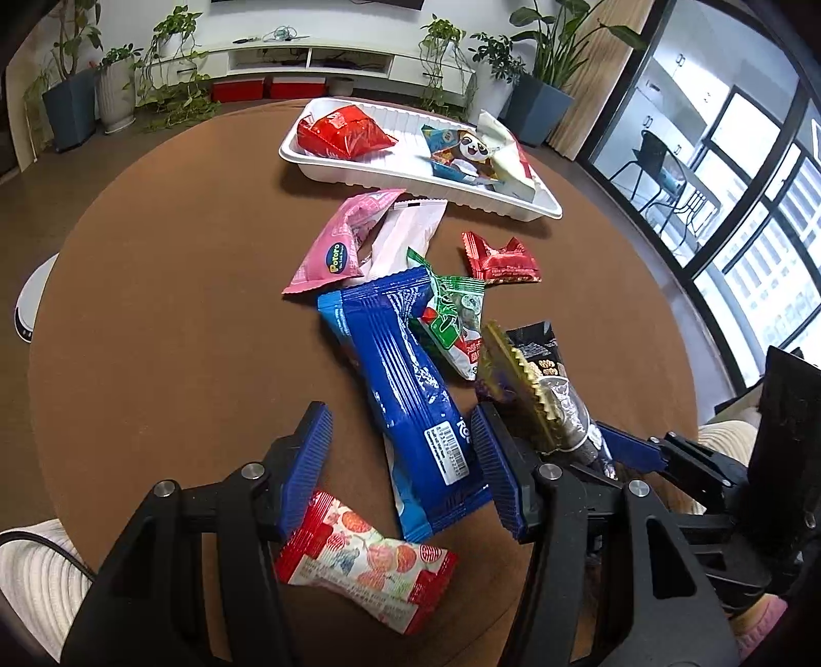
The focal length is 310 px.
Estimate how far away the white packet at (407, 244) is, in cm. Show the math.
Real size ≈ 3.5 cm
Edge pixels: (380, 229), (426, 254)
Size in the image = √((426 − 380)² + (254 − 229)²) = 52 px
Distance = focal length × real size ÷ size in the image = 310 × 3.5 ÷ 52 = 20.9 cm
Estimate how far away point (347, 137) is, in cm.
22.8
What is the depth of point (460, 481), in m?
0.11
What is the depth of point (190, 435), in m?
0.11
